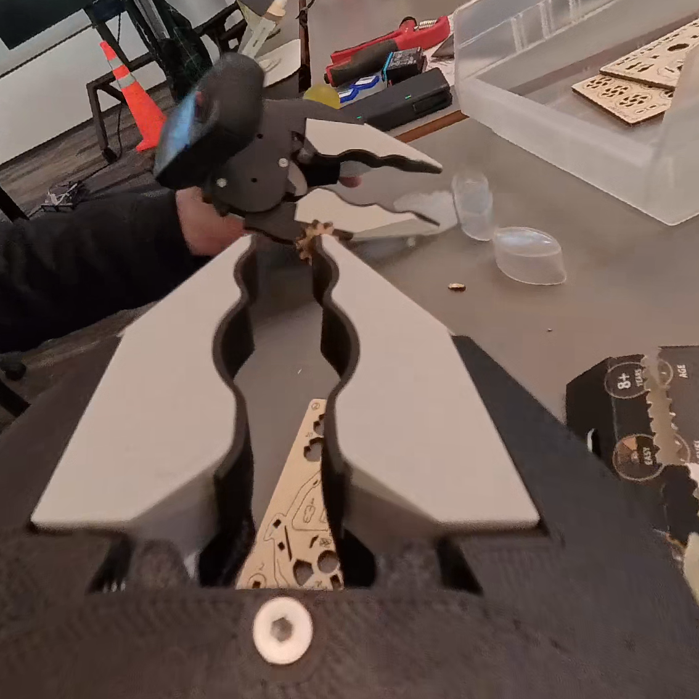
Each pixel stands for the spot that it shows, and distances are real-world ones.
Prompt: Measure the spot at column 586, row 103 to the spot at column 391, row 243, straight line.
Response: ~7.7 inches.

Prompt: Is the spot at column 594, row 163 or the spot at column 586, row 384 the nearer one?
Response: The spot at column 586, row 384.

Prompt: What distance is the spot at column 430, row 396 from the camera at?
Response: ~3.4 inches.

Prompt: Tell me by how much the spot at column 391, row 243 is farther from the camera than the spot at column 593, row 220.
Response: ~2.2 inches.

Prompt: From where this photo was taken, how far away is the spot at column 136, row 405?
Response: ~3.1 inches.

